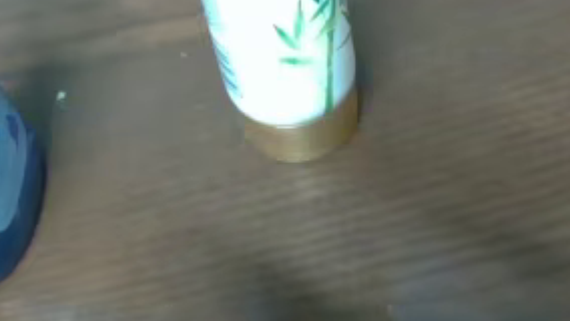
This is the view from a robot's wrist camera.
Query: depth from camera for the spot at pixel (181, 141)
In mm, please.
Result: Roughly 270mm
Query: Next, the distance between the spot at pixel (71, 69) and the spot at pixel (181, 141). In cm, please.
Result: Roughly 8cm
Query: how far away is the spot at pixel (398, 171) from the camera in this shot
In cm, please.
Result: Roughly 24cm
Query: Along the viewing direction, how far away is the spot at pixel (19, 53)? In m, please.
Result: Roughly 0.32m
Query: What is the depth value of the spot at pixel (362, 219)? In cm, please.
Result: Roughly 24cm
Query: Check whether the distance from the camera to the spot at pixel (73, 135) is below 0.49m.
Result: Yes
